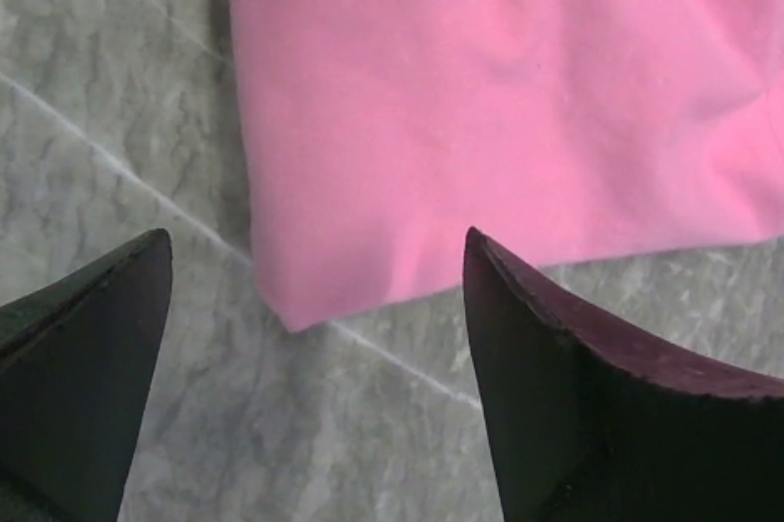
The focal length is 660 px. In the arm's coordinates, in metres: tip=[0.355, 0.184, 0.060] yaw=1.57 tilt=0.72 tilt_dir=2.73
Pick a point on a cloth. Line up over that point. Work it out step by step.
Cloth: pixel (544, 4)
Spot straight below the gripper: (282, 212)
Gap right in the image ≈ 0.078 m
Gap up in the image ≈ 0.055 m
Image right, in the arm's axes = (cos(yaw), sin(yaw)) = (cos(1.57), sin(1.57)) = (0.001, 1.000)
Image up, in the arm's axes = (-sin(yaw), cos(yaw)) = (-1.000, 0.001)
Move = gap right * image right + gap up * image up = 0.078 * (0.001, 1.000) + 0.055 * (-1.000, 0.001) = (-0.055, 0.078) m
Target = tip + move = (0.355, 0.184) + (-0.055, 0.078) = (0.300, 0.262) m
Distance to move = sqrt((-0.055)^2 + 0.078^2) = 0.095 m
Already lined up (within 0.02 m)? 0.095 >= 0.02, so no
